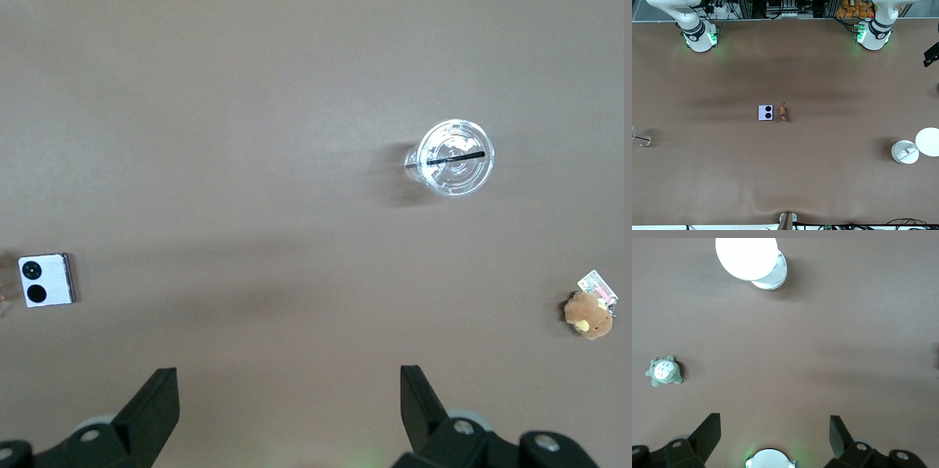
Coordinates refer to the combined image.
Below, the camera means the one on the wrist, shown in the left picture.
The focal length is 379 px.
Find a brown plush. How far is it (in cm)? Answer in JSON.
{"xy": [587, 315], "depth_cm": 62.0}
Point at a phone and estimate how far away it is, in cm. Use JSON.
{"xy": [47, 282], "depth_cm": 61.3}
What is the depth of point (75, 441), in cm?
10.1
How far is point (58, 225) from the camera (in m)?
0.618
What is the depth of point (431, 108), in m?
0.599
